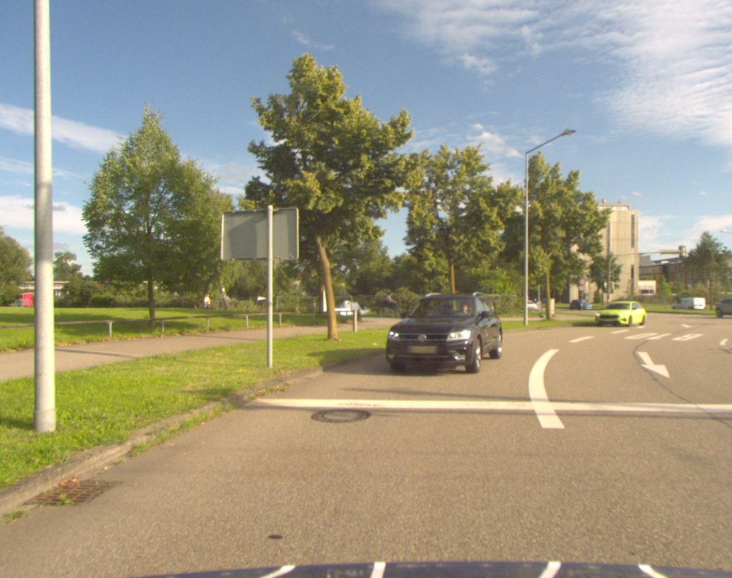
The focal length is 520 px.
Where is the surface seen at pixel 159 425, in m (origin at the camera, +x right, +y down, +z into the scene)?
(-2.55, 1.70, 6.41)

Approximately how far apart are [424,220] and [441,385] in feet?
49.3

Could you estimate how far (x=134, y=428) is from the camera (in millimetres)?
6299

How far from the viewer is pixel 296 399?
28.1 ft

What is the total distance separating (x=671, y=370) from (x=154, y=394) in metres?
10.4

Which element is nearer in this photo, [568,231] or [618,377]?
[618,377]

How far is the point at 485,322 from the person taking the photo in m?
11.6

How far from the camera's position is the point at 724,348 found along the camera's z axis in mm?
15024

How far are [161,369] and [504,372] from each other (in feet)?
24.7

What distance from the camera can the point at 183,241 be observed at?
1933 centimetres

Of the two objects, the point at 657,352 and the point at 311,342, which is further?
the point at 311,342

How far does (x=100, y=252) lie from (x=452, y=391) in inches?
705

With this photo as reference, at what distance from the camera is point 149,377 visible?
10.4m

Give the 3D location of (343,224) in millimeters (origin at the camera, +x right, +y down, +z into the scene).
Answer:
(-836, -2415, 19541)

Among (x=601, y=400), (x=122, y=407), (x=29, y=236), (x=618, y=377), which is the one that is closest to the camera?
(x=29, y=236)

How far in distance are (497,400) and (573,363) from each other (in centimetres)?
526

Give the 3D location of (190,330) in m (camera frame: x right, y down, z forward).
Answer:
(-7.35, 1.74, 21.80)

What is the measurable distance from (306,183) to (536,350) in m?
8.42

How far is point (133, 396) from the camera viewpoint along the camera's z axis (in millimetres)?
8350

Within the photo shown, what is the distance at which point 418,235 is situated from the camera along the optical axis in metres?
24.6

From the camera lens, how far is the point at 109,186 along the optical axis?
2115 cm

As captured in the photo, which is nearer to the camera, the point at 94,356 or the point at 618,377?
the point at 618,377

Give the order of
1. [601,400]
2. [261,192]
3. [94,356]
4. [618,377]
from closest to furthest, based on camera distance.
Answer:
[601,400] < [618,377] < [94,356] < [261,192]
